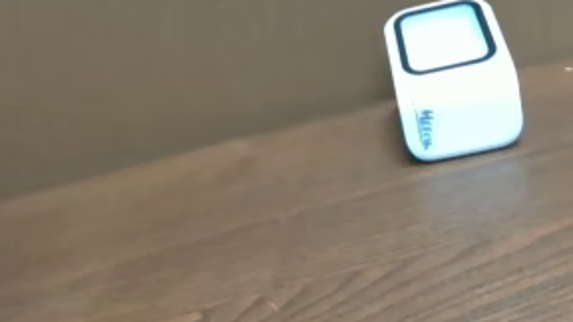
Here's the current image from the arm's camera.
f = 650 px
Does the point at (x=472, y=225) lie beyond 71 cm of the camera? (yes/no)
no

Distance of the point at (x=570, y=66) from the lens (cm)?
57.9

What's the z-distance of the point at (x=454, y=179) from the camera (cm)?
46.6

In this picture, how far from the camera is the point at (x=502, y=321) (cm)?
33.0

Could you estimate how far the point at (x=343, y=96) is from the camera (cm)?
63.9

Distance to the point at (x=8, y=161) exceeds distance to the point at (x=446, y=84) by how much (cm)?
21.4

